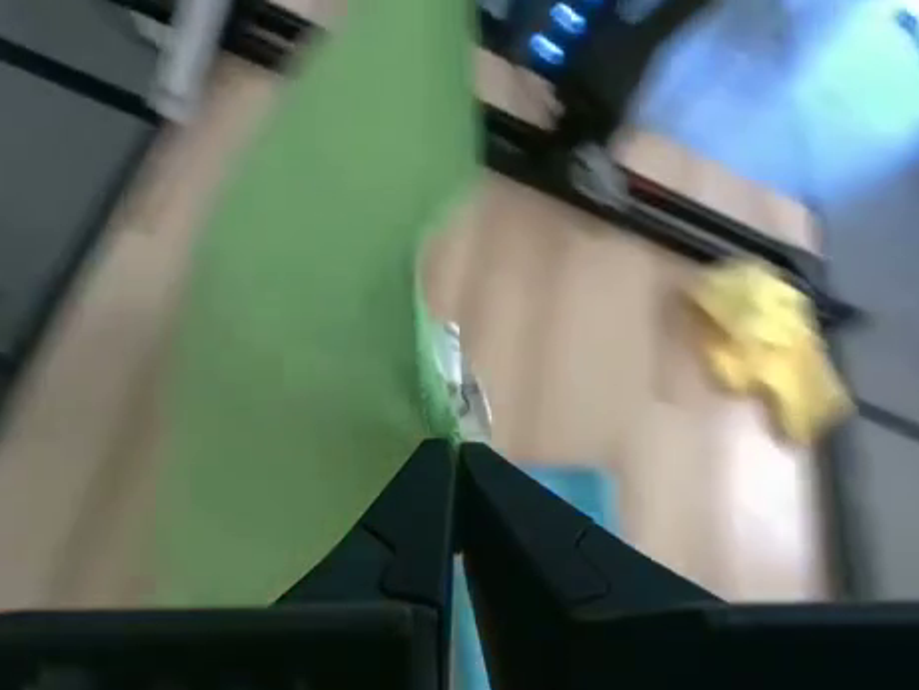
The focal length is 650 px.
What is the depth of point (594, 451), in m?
0.587
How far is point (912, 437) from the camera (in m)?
2.072
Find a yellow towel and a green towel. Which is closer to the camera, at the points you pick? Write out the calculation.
Yellow towel: pixel (760, 333), depth ≈ 69.2 cm
Green towel: pixel (306, 397), depth ≈ 15.3 cm
Compare the depths: 15.3 < 69.2
Closer to the camera: green towel
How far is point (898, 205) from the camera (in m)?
2.687
